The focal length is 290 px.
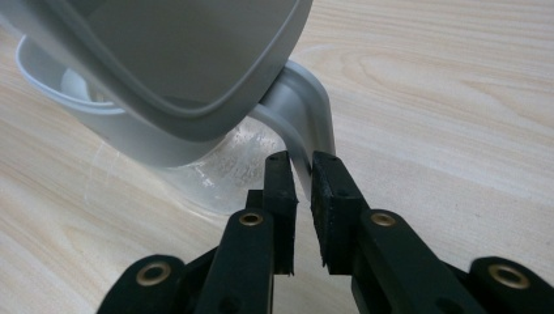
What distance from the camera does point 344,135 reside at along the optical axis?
0.181m

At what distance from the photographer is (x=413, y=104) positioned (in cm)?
18.3

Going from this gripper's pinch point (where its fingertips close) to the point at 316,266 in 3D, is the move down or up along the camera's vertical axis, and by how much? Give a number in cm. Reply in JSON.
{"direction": "down", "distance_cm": 5.0}

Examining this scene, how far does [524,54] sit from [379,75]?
0.305ft

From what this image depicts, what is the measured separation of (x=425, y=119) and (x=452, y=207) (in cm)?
5.7

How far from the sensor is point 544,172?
0.151 m

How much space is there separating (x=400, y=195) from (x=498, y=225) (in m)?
0.048

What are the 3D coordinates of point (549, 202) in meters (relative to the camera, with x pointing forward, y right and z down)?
(0.144, 0.139, 0.023)

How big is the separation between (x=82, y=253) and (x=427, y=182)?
8.24 inches

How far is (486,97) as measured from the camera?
0.177 meters

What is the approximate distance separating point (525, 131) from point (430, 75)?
2.50 inches

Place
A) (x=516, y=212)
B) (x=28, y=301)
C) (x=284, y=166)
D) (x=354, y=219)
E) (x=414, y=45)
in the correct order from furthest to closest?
(x=414, y=45), (x=28, y=301), (x=516, y=212), (x=284, y=166), (x=354, y=219)

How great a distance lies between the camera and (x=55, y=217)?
0.619 ft

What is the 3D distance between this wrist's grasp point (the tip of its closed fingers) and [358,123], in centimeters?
8.8

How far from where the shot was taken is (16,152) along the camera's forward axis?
0.730 ft

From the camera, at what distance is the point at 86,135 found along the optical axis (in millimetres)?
218

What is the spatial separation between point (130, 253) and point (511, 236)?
206 millimetres

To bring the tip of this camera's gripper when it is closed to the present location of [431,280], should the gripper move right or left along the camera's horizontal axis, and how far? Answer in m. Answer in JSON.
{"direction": "right", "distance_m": 0.019}

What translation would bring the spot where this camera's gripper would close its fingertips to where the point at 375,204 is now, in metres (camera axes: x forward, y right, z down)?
(0.045, 0.046, 0.020)

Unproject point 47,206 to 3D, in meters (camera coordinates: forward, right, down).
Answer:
(0.194, -0.157, 0.034)

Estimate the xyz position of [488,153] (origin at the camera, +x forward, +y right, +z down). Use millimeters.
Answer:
(160, 120, -2)

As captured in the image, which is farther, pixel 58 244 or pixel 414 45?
pixel 414 45

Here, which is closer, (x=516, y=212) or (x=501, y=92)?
(x=516, y=212)

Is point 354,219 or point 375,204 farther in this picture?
point 375,204

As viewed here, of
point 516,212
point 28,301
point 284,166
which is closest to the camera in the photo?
point 284,166

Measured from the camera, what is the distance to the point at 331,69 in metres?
0.207

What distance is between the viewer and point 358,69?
20.3cm
